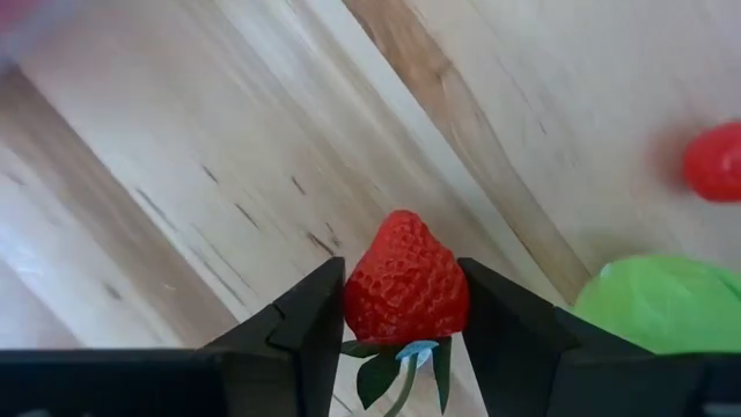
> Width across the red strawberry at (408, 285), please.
about 2.8 centimeters
